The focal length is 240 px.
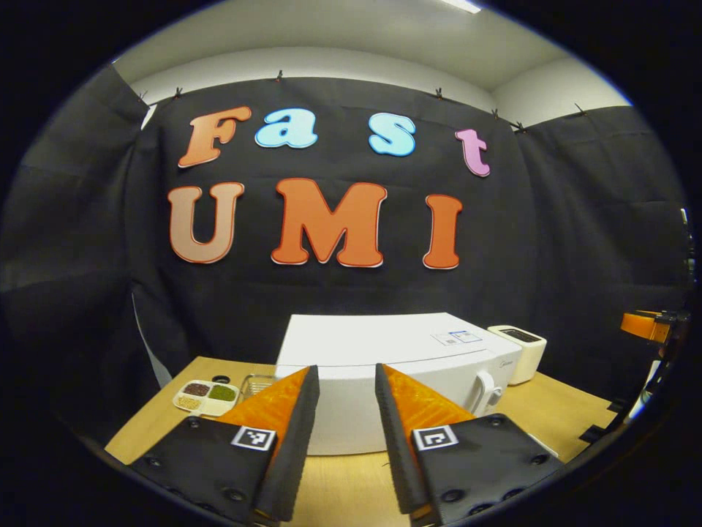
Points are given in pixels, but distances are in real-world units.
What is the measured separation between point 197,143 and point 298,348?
3.086 feet

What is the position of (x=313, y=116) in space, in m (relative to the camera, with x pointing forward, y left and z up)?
(0.735, 0.139, 0.648)

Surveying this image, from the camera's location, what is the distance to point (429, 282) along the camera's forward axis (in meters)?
0.81

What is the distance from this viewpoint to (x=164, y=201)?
659 millimetres

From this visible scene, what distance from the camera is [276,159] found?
718 millimetres

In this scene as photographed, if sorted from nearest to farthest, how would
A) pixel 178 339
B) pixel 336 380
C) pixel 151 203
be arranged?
pixel 336 380 < pixel 151 203 < pixel 178 339

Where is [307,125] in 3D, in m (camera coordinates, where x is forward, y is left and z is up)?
(0.736, 0.158, 0.596)

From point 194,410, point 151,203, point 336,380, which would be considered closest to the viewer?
point 336,380

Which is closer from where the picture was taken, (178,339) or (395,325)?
(395,325)

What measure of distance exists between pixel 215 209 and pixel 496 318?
1.22 metres

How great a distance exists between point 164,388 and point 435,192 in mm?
1157

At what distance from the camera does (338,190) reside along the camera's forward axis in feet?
2.45

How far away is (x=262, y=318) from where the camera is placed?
755 millimetres

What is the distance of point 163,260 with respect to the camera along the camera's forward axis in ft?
2.23

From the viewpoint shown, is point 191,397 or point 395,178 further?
point 395,178

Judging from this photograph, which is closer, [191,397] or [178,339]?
[191,397]

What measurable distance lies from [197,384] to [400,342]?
56.7 centimetres

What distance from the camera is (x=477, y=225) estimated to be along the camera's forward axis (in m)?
0.83

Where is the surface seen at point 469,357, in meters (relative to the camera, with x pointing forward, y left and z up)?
(0.314, -0.191, -0.169)

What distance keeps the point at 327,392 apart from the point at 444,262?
0.70 meters

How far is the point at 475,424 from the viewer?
62 millimetres

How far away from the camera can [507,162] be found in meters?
0.86

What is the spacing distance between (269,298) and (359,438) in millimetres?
590
